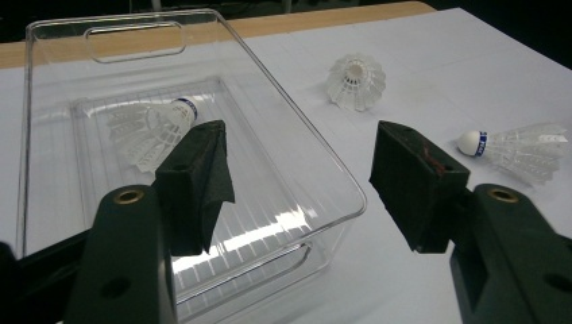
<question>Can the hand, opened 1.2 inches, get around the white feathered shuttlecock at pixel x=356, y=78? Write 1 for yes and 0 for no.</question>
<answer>0</answer>
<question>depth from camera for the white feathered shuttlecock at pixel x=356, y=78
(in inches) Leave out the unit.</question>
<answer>12.8</answer>
